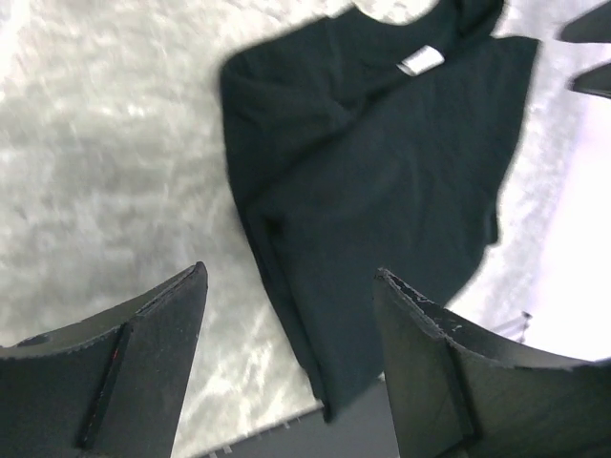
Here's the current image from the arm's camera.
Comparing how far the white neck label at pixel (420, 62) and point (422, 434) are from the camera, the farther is the white neck label at pixel (420, 62).
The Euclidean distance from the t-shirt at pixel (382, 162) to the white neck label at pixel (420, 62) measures 0.075 metres.
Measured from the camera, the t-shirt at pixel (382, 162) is 0.259 metres away.
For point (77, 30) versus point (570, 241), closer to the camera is point (77, 30).
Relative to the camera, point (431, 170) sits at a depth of 0.300 metres.
